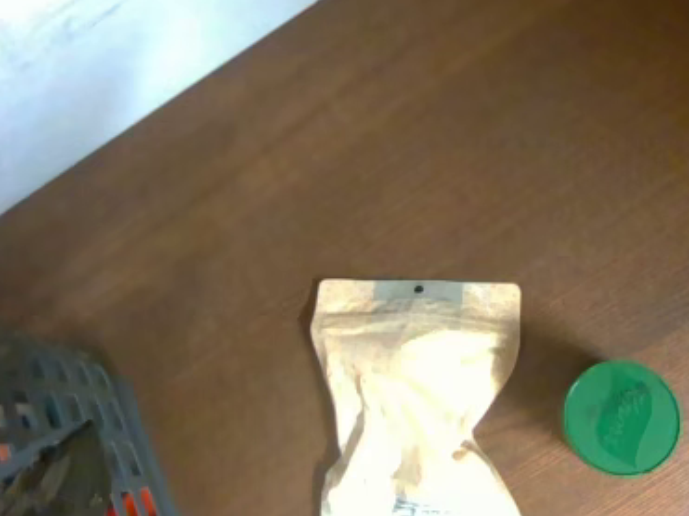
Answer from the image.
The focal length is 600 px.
[request] Compare the beige paper pouch at (416, 336) with the green-lidded jar at (623, 420): which one is closer to the camera?
[reply] the green-lidded jar
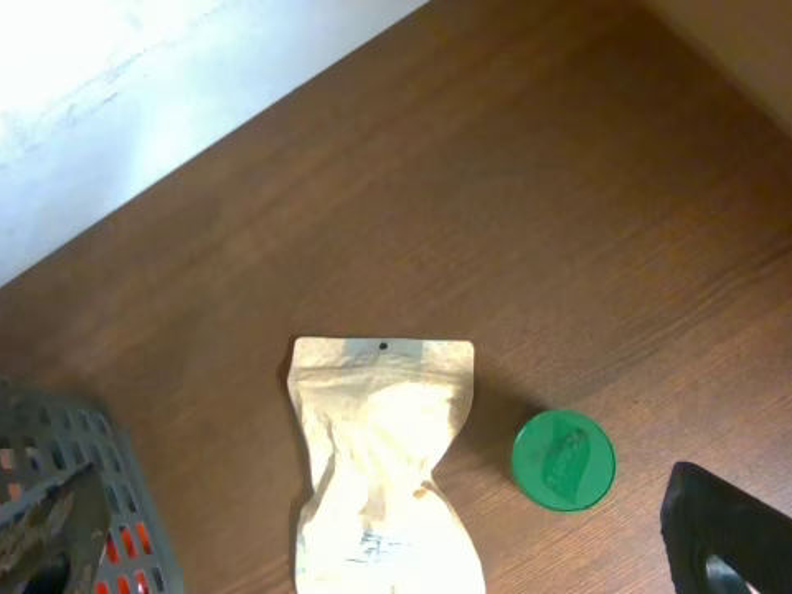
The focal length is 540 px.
[request] Compare the beige paper pouch at (381, 390) with the green-lidded jar at (565, 462): which one is closer to the camera?
[reply] the green-lidded jar
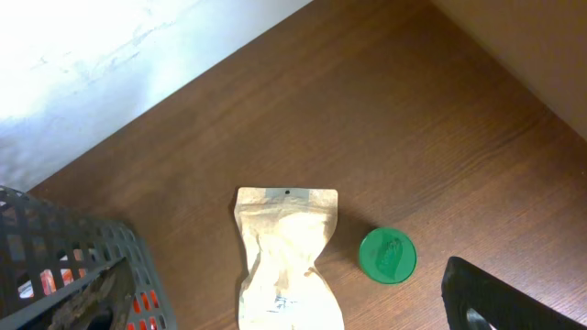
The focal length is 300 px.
[request] Compare the beige paper pouch at (284, 215) with the green-lidded jar at (388, 257): which one is closer to the camera?
[reply] the green-lidded jar
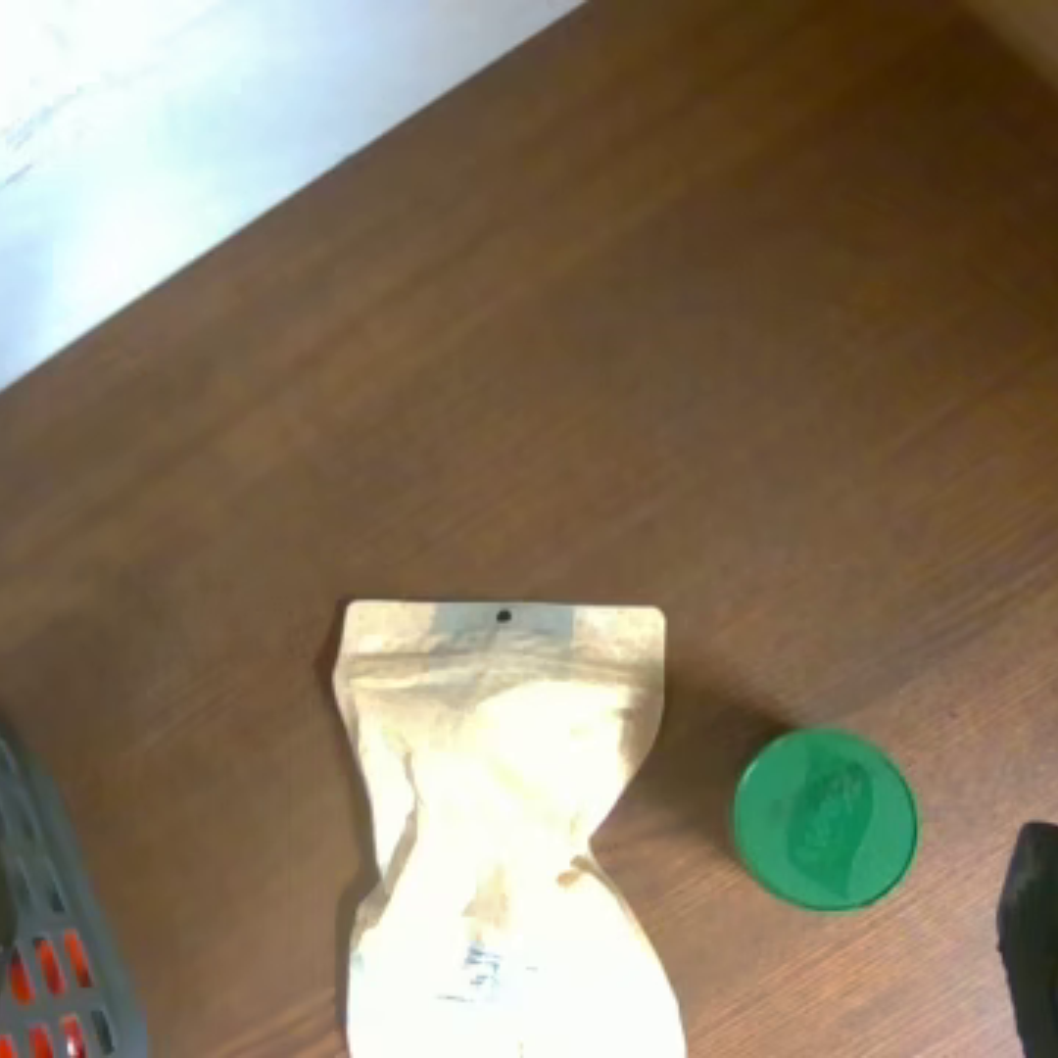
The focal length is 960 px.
[request] Compare the green-lidded jar at (827, 821) with the beige paper pouch at (501, 692): which one is closer to the camera?
[reply] the green-lidded jar
